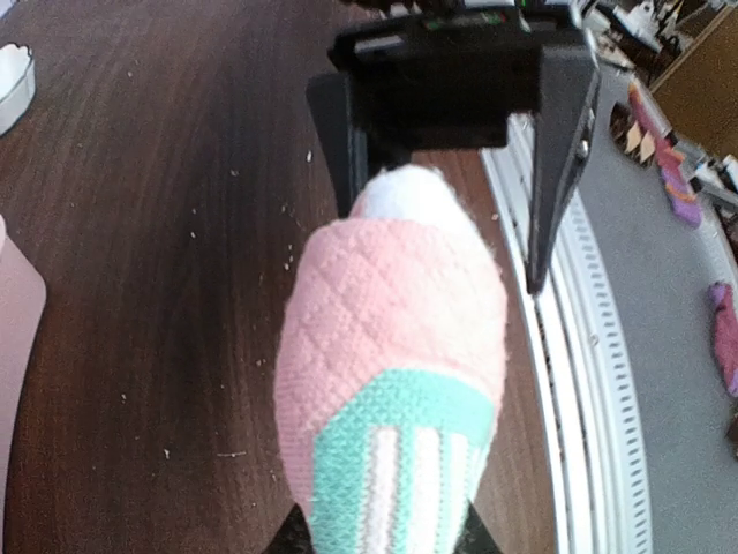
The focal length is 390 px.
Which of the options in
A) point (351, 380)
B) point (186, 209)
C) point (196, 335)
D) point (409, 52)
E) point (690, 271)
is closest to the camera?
point (351, 380)

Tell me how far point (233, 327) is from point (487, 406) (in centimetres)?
22.7

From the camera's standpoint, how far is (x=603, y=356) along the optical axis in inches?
13.13

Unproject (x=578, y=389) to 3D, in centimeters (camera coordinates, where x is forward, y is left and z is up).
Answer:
(31.4, -18.1, -9.1)

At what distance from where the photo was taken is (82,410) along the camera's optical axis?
0.20 metres

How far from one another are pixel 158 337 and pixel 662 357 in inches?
19.41

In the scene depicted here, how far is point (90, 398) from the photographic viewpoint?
21.0 centimetres

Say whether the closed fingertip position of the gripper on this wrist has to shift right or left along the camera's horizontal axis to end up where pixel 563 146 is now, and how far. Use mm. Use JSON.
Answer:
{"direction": "right", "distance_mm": 55}

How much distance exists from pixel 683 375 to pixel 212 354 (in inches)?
19.41

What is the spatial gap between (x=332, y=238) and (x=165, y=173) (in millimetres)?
287

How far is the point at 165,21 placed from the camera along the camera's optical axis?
1.209 ft

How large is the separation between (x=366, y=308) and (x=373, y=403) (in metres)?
0.02

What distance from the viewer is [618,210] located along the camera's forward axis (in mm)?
432

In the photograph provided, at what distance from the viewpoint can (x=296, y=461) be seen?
0.201 ft

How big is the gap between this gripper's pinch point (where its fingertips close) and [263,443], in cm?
16.9

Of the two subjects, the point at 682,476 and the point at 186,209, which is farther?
the point at 682,476

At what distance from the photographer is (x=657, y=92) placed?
1.55 metres

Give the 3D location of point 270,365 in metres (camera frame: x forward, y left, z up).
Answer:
(0.258, 0.075, -0.053)

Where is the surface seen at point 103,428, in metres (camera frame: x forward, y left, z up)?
(0.206, 0.186, -0.094)

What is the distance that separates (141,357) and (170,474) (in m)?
0.08

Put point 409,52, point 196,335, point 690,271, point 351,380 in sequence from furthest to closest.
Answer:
1. point 690,271
2. point 196,335
3. point 409,52
4. point 351,380

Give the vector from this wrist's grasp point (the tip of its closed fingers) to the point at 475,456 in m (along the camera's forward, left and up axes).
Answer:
(-0.029, -0.016, 0.023)

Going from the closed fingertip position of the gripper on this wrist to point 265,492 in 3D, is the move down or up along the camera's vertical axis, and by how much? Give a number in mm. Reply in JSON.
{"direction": "down", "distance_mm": 79}

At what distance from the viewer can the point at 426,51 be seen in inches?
4.80

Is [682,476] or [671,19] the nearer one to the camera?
[682,476]

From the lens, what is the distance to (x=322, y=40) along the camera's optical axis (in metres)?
0.41
